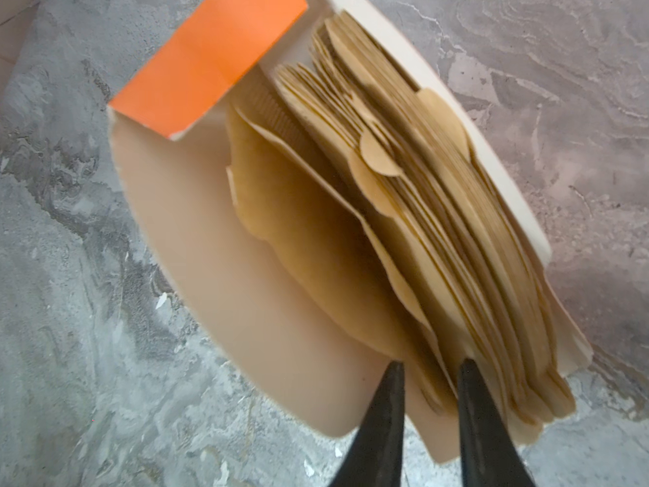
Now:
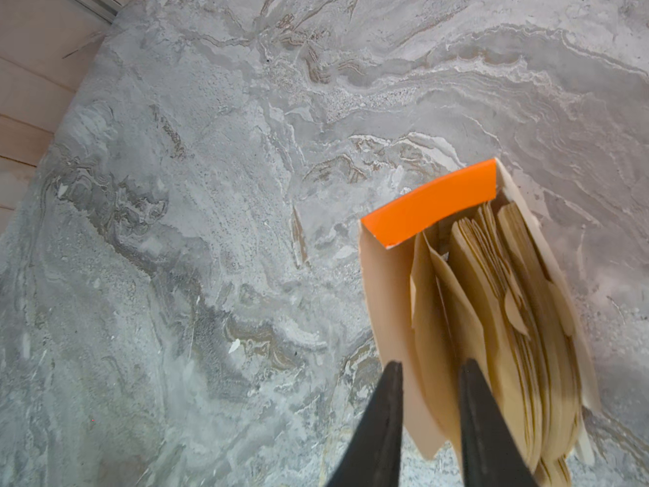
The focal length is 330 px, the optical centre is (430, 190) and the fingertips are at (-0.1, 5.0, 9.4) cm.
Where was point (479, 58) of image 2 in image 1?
out of view
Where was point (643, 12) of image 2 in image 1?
out of view
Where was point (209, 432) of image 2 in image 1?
[137, 395]
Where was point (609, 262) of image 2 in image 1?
[571, 144]
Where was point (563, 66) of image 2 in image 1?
out of view
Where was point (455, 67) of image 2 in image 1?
out of view
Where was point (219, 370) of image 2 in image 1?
[147, 328]
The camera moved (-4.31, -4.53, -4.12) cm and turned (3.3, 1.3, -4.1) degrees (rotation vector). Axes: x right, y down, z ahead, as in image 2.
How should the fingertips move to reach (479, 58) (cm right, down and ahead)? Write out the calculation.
Match in image 1: out of view, so can't triangulate
Estimated depth ≈ 26.3 cm
Right of the camera ≈ 3.9 cm
Down from the camera ≈ -9.9 cm
From the fingertips = (right, down, depth) - fingertips = (3.9, -9.9, 26.3) - (-0.1, 5.0, 9.4) = (4.0, -14.9, 16.9) cm
Would closing now pinch that exact spot? no
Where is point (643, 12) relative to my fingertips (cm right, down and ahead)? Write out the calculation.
Match in image 1: out of view, so can't triangulate
Estimated depth ≈ 22.7 cm
Right of the camera ≈ 14.8 cm
Down from the camera ≈ -11.5 cm
From the fingertips = (right, down, depth) - fingertips = (14.8, -11.5, 22.7) - (-0.1, 5.0, 9.4) = (14.9, -16.5, 13.3) cm
Would closing now pinch that exact spot? no
